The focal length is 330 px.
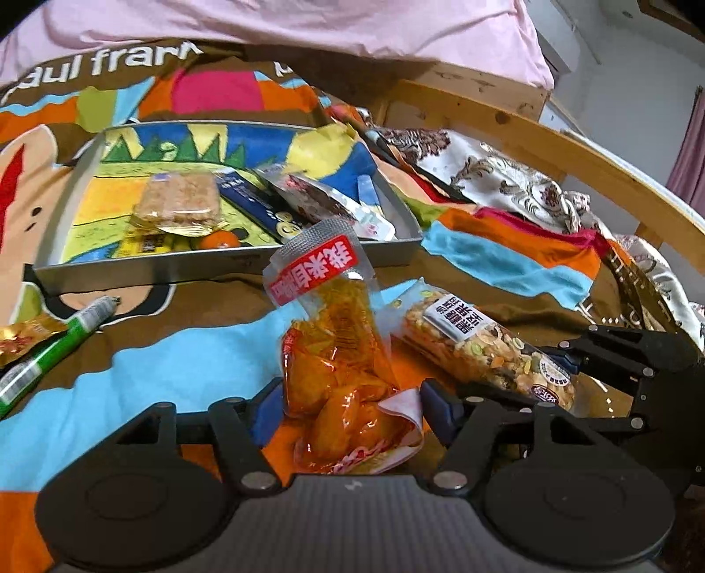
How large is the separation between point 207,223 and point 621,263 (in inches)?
15.39

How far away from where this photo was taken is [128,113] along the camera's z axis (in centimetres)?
30.4

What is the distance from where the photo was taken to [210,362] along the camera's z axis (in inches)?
6.95

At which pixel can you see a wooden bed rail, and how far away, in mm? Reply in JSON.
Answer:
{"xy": [551, 132], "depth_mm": 388}

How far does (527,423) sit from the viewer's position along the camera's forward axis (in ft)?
0.259

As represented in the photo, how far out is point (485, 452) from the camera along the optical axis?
6.5 centimetres

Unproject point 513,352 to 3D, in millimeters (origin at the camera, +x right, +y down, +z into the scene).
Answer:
(89, 26, 167)

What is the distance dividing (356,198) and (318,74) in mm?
636

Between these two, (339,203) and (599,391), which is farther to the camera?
(339,203)

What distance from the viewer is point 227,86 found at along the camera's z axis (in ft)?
1.269

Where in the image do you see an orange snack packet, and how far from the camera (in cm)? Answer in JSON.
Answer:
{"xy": [339, 366], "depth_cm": 13.2}

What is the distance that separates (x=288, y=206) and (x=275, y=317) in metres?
0.147

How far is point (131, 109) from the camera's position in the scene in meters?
0.306

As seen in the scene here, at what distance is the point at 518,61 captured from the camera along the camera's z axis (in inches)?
21.48

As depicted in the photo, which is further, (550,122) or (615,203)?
(550,122)

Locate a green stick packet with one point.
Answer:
[49, 353]

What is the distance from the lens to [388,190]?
352 millimetres

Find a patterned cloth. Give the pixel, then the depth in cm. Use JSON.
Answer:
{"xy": [507, 185], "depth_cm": 37.8}

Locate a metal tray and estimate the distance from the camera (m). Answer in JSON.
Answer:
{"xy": [220, 265], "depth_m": 0.231}

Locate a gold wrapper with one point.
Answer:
[22, 335]

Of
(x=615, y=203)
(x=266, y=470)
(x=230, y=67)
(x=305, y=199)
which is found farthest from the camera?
(x=230, y=67)

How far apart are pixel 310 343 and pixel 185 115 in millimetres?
410

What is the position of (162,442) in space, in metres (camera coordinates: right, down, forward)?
(-0.048, 0.034, 0.066)
